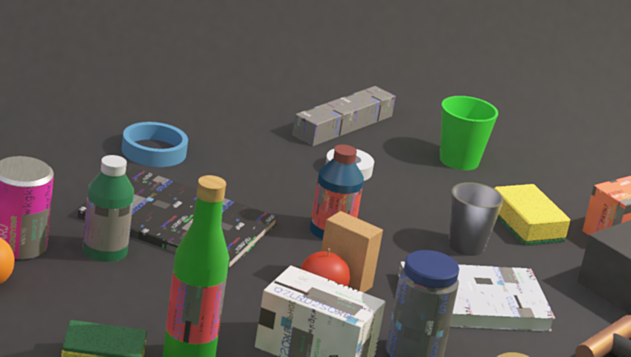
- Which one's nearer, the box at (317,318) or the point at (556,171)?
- The box at (317,318), it seems.
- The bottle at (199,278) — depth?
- Roughly 6.2ft.
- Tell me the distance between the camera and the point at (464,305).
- 7.0ft or so.
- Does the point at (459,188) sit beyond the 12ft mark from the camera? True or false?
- False.
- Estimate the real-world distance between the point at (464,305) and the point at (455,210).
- About 0.6ft apart.
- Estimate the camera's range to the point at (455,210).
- The point at (455,210) sits about 7.4ft away.
